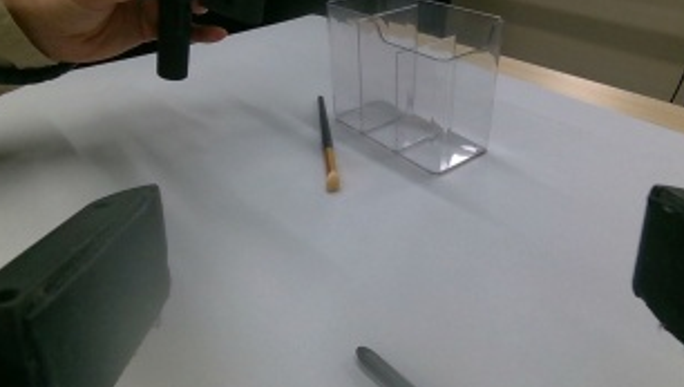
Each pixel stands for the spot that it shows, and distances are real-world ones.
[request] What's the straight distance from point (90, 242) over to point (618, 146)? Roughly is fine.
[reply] 0.38 m
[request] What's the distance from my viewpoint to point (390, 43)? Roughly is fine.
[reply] 0.32 m
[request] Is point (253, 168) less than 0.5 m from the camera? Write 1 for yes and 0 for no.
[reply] 1
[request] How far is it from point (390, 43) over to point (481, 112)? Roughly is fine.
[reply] 0.08 m
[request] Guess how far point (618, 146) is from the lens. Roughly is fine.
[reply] 0.36 m
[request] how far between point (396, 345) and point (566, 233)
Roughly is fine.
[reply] 0.13 m
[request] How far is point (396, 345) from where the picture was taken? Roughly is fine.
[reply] 0.23 m
